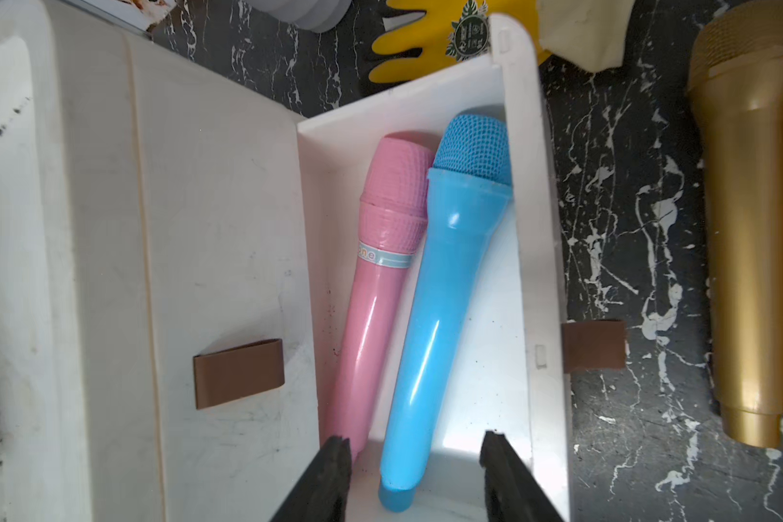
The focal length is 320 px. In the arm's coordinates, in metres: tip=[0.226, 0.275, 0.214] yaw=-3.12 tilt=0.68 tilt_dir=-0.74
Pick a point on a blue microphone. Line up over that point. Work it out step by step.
Blue microphone: pixel (449, 294)
Where the gripper would land: (518, 352)
Error right in the picture ≈ -0.032 m
Error up in the picture ≈ 0.035 m
Picture right, in the arm's axes = (cos(yaw), sin(yaw)) = (cos(-3.12), sin(-3.12)) = (-1.000, -0.022)
Picture up, in the arm's axes = (-sin(yaw), cos(yaw)) = (0.022, -1.000)
Move = error right × picture right + error up × picture up = -0.032 × (-1.000, -0.022) + 0.035 × (0.022, -1.000) = (0.033, -0.034) m
Target = tip + move = (0.226, 0.275) + (0.033, -0.034) = (0.259, 0.241) m
Distance to move = √(0.033² + (-0.034)²) = 0.047 m
Lined up before the move (within 0.02 m)? 0.047 ≥ 0.02, so no
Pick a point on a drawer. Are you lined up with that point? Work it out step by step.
Drawer: pixel (528, 274)
Where the gripper would land: (518, 352)
Error right in the picture ≈ 0.018 m
Error up in the picture ≈ 0.048 m
Picture right, in the arm's axes = (cos(yaw), sin(yaw)) = (cos(-3.12), sin(-3.12)) = (-1.000, -0.022)
Picture up, in the arm's axes = (-sin(yaw), cos(yaw)) = (0.022, -1.000)
Move = error right × picture right + error up × picture up = 0.018 × (-1.000, -0.022) + 0.048 × (0.022, -1.000) = (-0.017, -0.048) m
Target = tip + move = (0.226, 0.275) + (-0.017, -0.048) = (0.209, 0.227) m
Distance to move = √((-0.017)² + (-0.048)²) = 0.051 m
Lined up (within 0.02 m)? 0.051 ≥ 0.02, so no
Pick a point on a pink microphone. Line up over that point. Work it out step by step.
Pink microphone: pixel (383, 274)
Where the gripper would land: (518, 352)
Error right in the picture ≈ -0.076 m
Error up in the picture ≈ 0.045 m
Picture right, in the arm's axes = (cos(yaw), sin(yaw)) = (cos(-3.12), sin(-3.12)) = (-1.000, -0.022)
Picture up, in the arm's axes = (-sin(yaw), cos(yaw)) = (0.022, -1.000)
Move = error right × picture right + error up × picture up = -0.076 × (-1.000, -0.022) + 0.045 × (0.022, -1.000) = (0.077, -0.043) m
Target = tip + move = (0.226, 0.275) + (0.077, -0.043) = (0.303, 0.232) m
Distance to move = √(0.077² + (-0.043)²) = 0.088 m
Lined up before the move (within 0.02 m)? 0.088 ≥ 0.02, so no
